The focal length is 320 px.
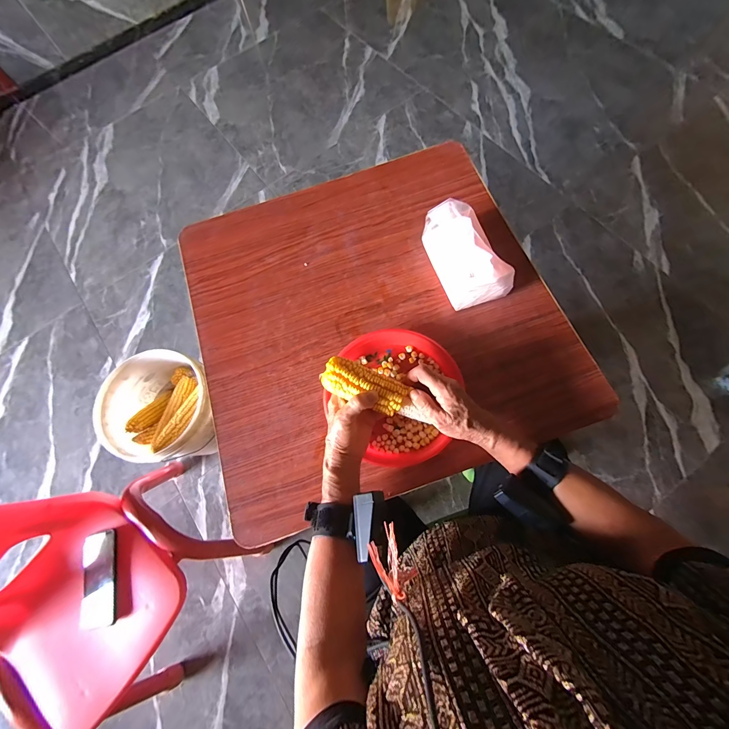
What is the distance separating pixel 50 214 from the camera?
4.182ft

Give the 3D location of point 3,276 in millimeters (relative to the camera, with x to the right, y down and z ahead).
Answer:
(-1322, -323, 1166)

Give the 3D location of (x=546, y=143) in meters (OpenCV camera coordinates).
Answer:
(0.788, -0.960, 1.382)

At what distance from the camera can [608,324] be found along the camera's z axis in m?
1.06

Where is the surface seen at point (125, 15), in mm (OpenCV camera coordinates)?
(-1262, -1839, 1679)

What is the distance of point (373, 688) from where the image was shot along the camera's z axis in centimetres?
24.6

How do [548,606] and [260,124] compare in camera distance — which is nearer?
[548,606]

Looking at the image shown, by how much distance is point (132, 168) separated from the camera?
136.6 cm

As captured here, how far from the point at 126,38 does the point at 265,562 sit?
2.67m

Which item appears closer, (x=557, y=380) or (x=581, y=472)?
(x=581, y=472)

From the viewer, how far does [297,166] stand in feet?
4.31

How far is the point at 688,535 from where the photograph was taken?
2.740 ft

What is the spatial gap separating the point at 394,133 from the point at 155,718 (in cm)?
198.8

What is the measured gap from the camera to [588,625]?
0.739 ft

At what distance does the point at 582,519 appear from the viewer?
1.183 ft

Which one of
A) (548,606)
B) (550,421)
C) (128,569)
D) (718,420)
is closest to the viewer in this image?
(548,606)

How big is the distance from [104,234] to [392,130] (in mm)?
1245

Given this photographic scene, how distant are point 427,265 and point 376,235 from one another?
0.12 metres

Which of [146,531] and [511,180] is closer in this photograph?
[146,531]

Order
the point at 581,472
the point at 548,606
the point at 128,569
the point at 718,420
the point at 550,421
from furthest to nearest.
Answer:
the point at 718,420, the point at 128,569, the point at 550,421, the point at 581,472, the point at 548,606

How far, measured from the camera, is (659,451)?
2.985ft

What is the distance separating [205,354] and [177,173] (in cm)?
122.8

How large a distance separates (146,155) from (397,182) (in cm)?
138.7
